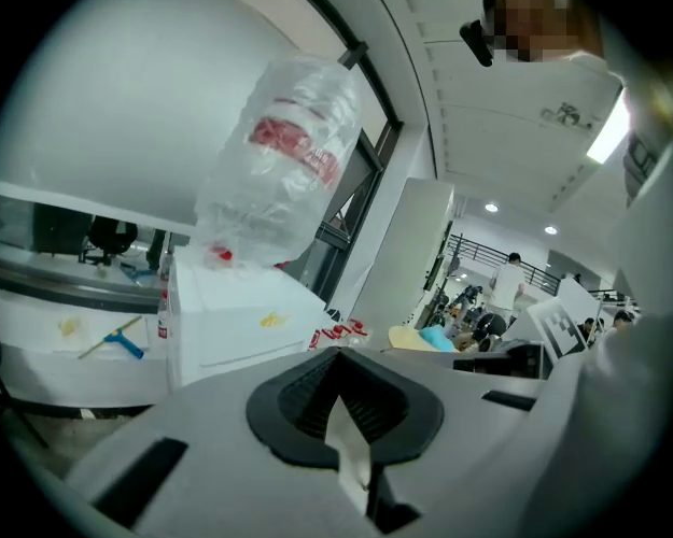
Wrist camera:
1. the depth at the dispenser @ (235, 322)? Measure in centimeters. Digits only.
20.9
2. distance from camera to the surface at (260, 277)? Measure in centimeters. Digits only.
29.7
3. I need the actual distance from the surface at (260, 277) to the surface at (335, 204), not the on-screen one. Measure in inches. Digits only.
48.7
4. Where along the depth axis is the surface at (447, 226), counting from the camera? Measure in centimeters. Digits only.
155.2
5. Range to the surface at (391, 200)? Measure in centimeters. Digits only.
134.7
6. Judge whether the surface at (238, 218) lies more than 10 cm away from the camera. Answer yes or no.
Yes
